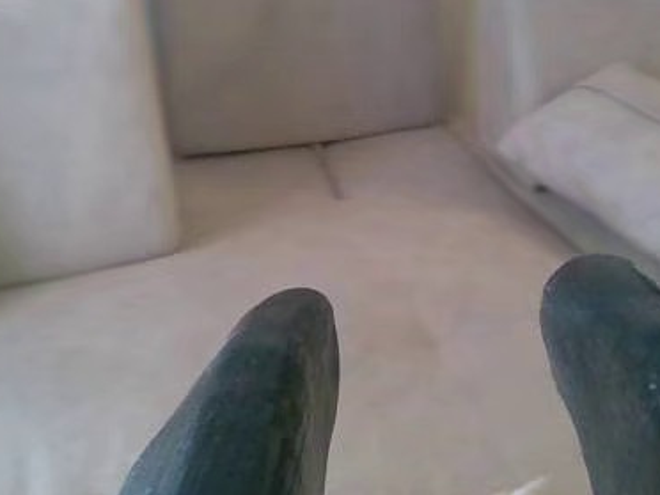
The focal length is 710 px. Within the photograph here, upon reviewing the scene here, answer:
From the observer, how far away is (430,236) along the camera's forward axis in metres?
1.05

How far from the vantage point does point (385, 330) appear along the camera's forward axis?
2.851ft

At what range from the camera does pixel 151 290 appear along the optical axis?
3.218 ft

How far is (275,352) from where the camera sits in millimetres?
76

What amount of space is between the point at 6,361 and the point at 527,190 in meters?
0.81

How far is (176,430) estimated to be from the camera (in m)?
0.07

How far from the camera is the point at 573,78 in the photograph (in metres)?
1.14

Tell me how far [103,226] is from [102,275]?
7.1 centimetres

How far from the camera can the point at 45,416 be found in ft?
2.59

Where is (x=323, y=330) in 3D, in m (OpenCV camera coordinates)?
(-0.001, 0.010, 0.089)

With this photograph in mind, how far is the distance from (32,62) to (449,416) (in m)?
0.71

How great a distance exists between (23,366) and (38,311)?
108 millimetres

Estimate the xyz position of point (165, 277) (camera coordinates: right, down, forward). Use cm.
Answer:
(-22.8, 4.2, 101.0)

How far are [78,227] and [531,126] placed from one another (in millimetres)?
683

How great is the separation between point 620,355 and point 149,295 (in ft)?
3.05

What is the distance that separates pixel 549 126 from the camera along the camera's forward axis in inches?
41.51

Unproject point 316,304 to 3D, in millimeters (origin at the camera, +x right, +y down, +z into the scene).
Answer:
(-2, 7, 91)

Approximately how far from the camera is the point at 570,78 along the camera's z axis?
44.98 inches
